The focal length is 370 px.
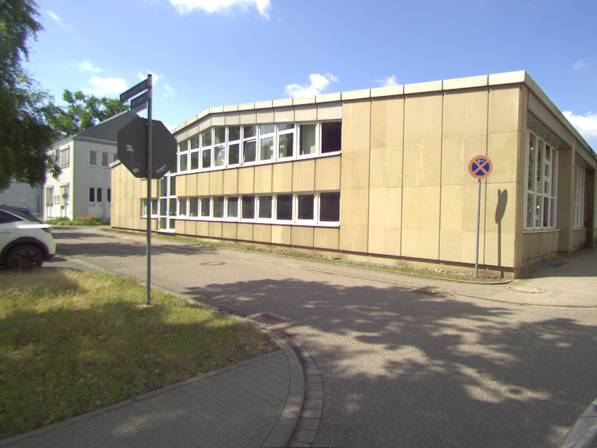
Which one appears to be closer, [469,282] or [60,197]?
[469,282]

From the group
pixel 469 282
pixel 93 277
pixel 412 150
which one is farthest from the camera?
pixel 412 150

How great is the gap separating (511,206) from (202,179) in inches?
584

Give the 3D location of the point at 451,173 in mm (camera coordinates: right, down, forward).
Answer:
(4293, -1360, 10294)

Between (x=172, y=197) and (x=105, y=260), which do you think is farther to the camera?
(x=172, y=197)

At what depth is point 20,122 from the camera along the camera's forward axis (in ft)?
47.6

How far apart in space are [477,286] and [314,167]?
746 cm

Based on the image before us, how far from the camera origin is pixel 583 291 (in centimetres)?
785

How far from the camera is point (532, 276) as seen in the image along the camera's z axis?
932cm

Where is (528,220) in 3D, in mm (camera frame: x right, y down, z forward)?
(7221, -118, 11440)

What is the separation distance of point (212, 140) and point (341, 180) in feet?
29.3

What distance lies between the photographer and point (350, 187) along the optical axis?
12751 mm

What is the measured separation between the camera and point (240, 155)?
17432 millimetres

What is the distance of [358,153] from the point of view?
1249 cm

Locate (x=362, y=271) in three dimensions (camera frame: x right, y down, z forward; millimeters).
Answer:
(1789, 1269, 10357)

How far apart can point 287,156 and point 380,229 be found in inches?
294

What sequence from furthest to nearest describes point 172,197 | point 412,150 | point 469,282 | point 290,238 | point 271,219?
point 172,197
point 271,219
point 290,238
point 412,150
point 469,282

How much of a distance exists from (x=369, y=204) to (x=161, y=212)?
15.9 metres

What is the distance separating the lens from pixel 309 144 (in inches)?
587

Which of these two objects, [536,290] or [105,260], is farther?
[105,260]

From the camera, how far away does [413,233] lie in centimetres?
1110

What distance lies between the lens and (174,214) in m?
22.7

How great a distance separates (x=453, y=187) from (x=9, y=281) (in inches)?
405
